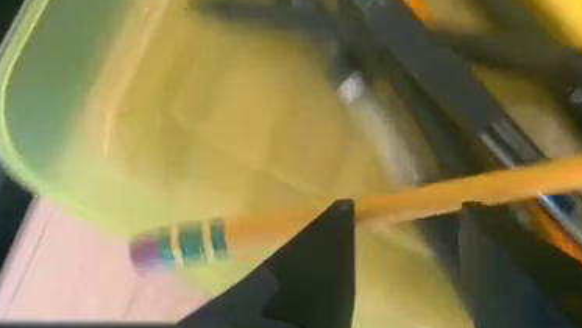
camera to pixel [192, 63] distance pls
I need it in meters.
0.16 m

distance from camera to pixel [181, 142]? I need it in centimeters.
16 cm

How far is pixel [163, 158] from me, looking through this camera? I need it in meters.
0.16 m

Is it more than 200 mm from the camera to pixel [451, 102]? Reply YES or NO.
NO

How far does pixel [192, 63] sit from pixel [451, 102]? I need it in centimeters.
8 cm

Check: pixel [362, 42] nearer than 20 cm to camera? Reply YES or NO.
YES

